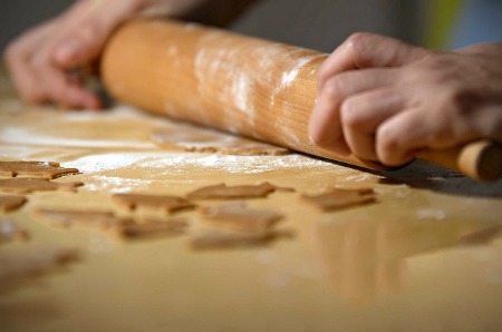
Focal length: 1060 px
length estimate for the gingerbread dough located at (212, 142) (cm): 11
camera range to the gingerbread dough located at (212, 142) (cm): 84
